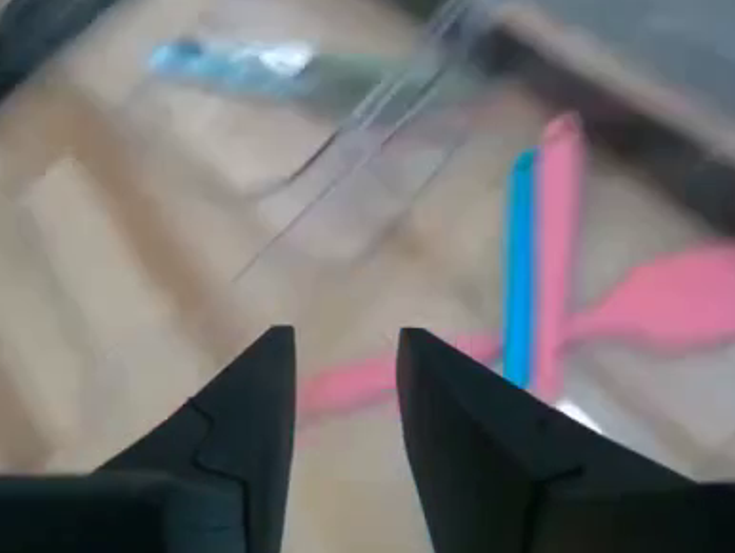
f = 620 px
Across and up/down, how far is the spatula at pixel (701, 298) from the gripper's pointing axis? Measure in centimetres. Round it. Move 16 cm to the right and 5 cm down.
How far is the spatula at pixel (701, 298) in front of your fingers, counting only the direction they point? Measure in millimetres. Roughly 135 mm.
